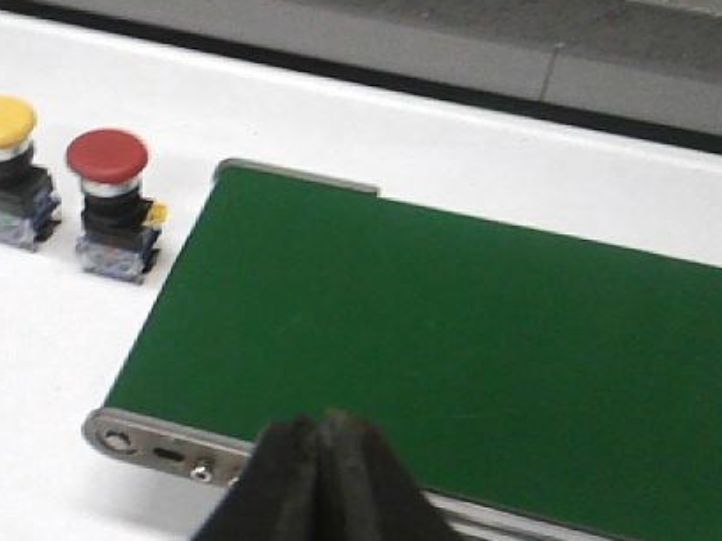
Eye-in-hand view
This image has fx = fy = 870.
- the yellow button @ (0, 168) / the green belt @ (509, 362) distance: 26.1 cm
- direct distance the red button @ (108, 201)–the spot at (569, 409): 23.1 cm
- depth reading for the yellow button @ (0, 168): 42.0 cm
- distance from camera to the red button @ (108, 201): 41.2 cm
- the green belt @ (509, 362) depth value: 35.3 cm
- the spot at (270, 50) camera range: 60.9 cm
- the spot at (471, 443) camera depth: 32.3 cm
